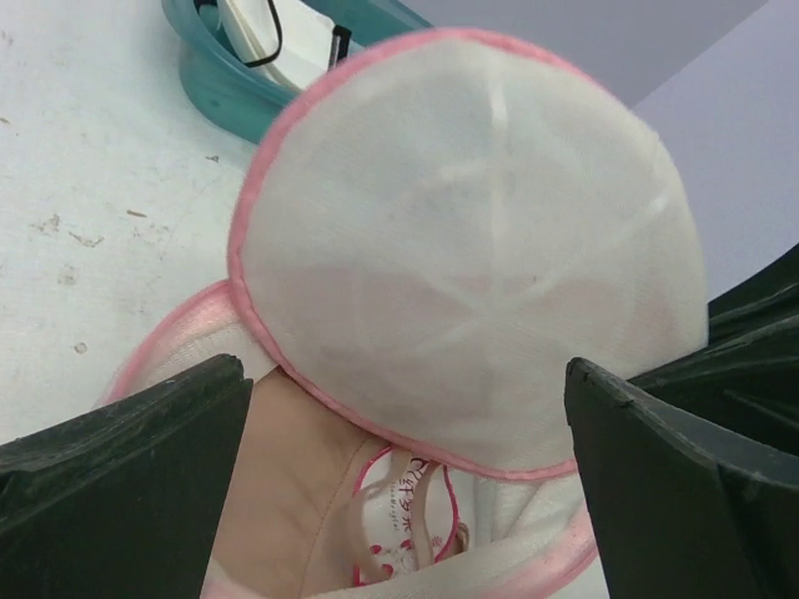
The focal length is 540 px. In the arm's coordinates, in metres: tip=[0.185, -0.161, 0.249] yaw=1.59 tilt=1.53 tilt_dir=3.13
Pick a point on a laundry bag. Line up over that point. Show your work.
Laundry bag: at (466, 248)
Going straight down, the gripper lands at: (303, 431)
Gap right in the picture ~ 0.007 m
Gap up in the picture ~ 0.034 m
Picture right, in the arm's axes = (cos(yaw), sin(yaw)) = (cos(1.59), sin(1.59)) = (-0.019, 1.000)
Picture up, in the arm's axes = (-sin(yaw), cos(yaw)) = (-1.000, -0.019)
Move = gap right * picture right + gap up * picture up = 0.007 * (-0.019, 1.000) + 0.034 * (-1.000, -0.019) = (-0.034, 0.006) m
New position = tip + move = (0.185, -0.161) + (-0.034, 0.006) = (0.151, -0.155) m
Distance to move = sqrt((-0.034)**2 + 0.006**2) = 0.035 m
Lined up before moving (within 0.02 m)? 0.035 >= 0.02, so no
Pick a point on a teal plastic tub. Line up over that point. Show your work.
Teal plastic tub: at (239, 99)
Going straight down, the gripper lands at: (303, 431)
Gap right in the picture ~ -0.040 m
Gap up in the picture ~ 0.312 m
Picture right, in the arm's axes = (cos(yaw), sin(yaw)) = (cos(1.59), sin(1.59)) = (-0.019, 1.000)
Picture up, in the arm's axes = (-sin(yaw), cos(yaw)) = (-1.000, -0.019)
Move = gap right * picture right + gap up * picture up = -0.040 * (-0.019, 1.000) + 0.312 * (-1.000, -0.019) = (-0.311, -0.046) m
New position = tip + move = (0.185, -0.161) + (-0.311, -0.046) = (-0.126, -0.207) m
Distance to move = sqrt((-0.311)**2 + (-0.046)**2) = 0.314 m
Lined up before moving (within 0.02 m)? 0.314 >= 0.02, so no
